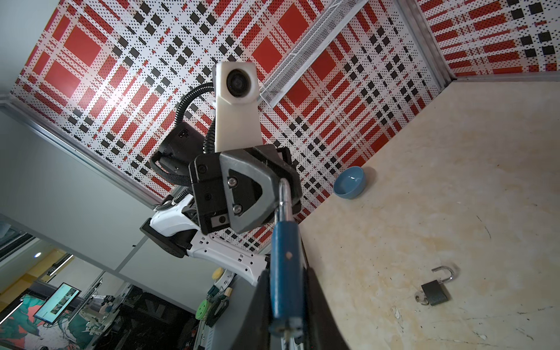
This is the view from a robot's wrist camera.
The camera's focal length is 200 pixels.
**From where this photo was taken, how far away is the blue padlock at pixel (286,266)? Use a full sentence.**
Measured from the camera, the blue padlock at pixel (286,266) is 75 mm away.

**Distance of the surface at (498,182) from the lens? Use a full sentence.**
Judging by eye, the surface at (498,182) is 383 mm from the camera.

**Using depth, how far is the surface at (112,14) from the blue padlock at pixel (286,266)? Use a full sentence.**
The blue padlock at pixel (286,266) lies at a distance from the surface at (112,14) of about 785 mm.

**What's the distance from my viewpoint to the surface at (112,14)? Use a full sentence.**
The surface at (112,14) sits 533 mm from the camera.

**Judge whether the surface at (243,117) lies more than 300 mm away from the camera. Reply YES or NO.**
NO.

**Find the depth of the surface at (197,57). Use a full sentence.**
The camera is separated from the surface at (197,57) by 594 mm.

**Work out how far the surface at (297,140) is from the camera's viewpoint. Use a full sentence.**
The estimated depth of the surface at (297,140) from the camera is 727 mm.

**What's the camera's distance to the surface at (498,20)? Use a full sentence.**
The estimated depth of the surface at (498,20) from the camera is 470 mm.

